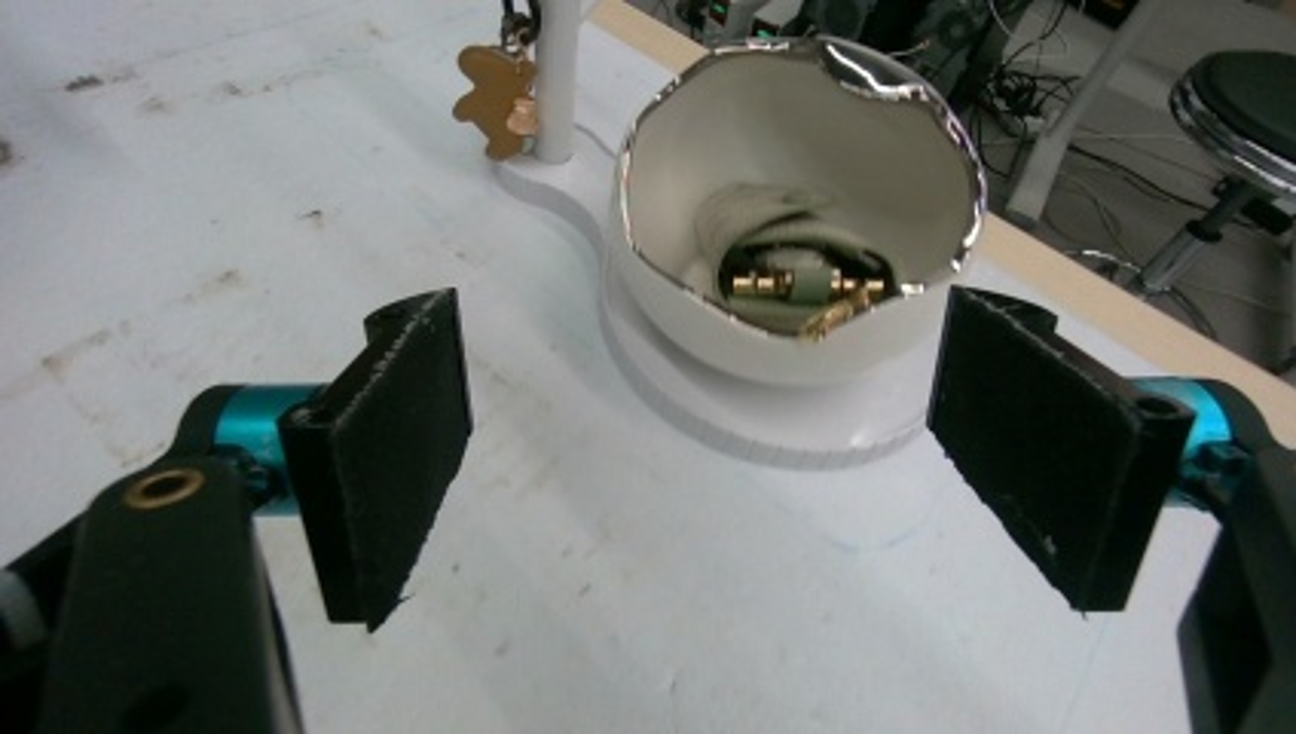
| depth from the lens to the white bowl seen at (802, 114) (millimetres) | 248 |
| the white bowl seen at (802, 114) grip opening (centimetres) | 12 |
